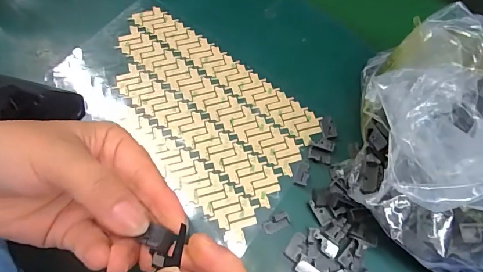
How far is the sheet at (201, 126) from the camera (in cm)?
34.0
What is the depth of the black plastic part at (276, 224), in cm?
29.0
